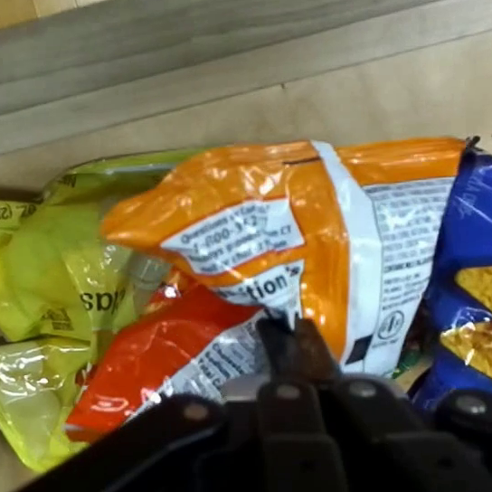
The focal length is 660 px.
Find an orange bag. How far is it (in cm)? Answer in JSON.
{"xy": [296, 223], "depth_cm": 16.1}
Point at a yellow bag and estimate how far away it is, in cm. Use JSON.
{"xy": [23, 373], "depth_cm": 29.2}
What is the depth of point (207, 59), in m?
0.175
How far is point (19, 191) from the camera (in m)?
0.287
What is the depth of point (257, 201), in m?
0.160
